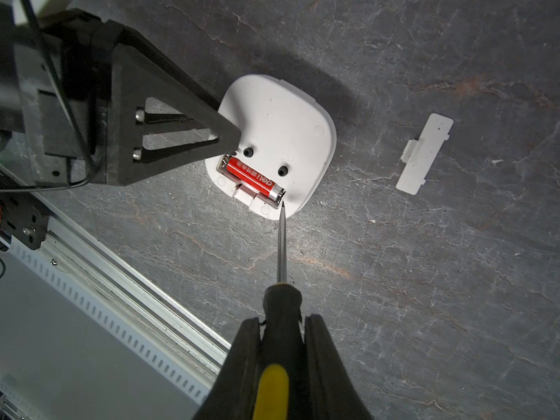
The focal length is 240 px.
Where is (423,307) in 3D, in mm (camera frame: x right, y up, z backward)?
(136, -86, -224)

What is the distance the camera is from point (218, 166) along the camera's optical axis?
19.5cm

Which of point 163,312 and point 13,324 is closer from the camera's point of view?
point 163,312

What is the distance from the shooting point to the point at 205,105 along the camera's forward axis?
148 mm

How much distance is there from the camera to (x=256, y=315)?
0.901 feet

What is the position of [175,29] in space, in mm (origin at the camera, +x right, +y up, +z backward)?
(-92, 149, -204)

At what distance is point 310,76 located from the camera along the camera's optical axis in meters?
0.189

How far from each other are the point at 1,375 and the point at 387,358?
0.736m

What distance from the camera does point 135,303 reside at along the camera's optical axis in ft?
1.065

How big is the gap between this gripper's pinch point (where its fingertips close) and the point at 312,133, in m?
0.124

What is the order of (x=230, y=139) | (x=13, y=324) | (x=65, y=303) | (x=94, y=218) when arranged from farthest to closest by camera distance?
(x=13, y=324), (x=65, y=303), (x=94, y=218), (x=230, y=139)

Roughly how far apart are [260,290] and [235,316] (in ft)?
0.164

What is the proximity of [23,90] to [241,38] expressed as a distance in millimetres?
148

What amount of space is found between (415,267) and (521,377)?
0.459 ft

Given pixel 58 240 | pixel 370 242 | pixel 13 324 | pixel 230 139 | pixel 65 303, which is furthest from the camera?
pixel 13 324

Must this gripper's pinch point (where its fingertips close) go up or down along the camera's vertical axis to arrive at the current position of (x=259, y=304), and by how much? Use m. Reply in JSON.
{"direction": "down", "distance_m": 0.051}

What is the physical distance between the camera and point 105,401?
414 mm

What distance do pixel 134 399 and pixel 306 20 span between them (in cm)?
53.7

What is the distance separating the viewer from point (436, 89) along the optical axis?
0.171 m

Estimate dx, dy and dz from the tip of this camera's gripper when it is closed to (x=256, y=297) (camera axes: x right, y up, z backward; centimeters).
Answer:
(-2.8, -4.4, -17.1)

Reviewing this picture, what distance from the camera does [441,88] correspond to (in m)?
0.171

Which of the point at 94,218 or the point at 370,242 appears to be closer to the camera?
the point at 370,242

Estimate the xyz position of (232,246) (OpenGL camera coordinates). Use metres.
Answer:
(-0.051, -0.037, -0.255)

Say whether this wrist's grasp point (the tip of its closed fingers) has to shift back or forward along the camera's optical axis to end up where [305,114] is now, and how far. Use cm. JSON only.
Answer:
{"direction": "forward", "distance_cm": 6.8}

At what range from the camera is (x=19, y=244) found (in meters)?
0.347

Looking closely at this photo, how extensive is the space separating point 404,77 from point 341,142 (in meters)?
0.062

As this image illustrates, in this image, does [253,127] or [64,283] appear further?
[64,283]
